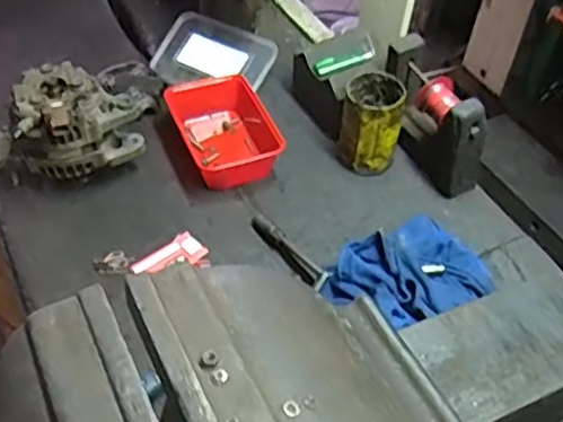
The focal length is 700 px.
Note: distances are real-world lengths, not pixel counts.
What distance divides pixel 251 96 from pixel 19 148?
32.9 cm

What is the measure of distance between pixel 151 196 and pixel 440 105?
381mm

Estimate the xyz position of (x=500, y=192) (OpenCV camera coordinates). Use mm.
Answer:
(356, -30, 1141)

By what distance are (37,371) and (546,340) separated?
0.407 m

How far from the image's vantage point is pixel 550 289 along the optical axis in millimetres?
631

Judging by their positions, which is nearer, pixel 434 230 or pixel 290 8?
pixel 434 230

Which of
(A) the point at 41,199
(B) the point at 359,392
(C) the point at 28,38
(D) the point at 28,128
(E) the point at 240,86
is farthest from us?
(C) the point at 28,38

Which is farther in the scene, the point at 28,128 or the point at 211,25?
the point at 211,25

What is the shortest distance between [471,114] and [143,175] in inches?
16.45

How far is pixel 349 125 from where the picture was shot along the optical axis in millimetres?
916

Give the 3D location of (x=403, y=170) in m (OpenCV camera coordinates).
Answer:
(0.165, -0.054, 0.951)

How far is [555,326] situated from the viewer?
0.600 metres

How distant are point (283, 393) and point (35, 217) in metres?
0.570

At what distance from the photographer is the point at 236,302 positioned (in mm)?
462

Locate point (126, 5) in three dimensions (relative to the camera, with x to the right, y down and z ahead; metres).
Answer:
(-0.270, -0.359, 1.219)

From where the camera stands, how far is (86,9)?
1.164m

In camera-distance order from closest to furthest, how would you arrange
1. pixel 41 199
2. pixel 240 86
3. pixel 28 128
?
pixel 28 128, pixel 41 199, pixel 240 86

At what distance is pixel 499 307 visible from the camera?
23.85 inches

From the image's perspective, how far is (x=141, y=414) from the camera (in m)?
0.385

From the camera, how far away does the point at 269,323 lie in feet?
1.494

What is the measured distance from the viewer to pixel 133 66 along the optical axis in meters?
1.041

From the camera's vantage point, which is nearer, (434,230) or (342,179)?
(434,230)

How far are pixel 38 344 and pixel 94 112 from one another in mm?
462
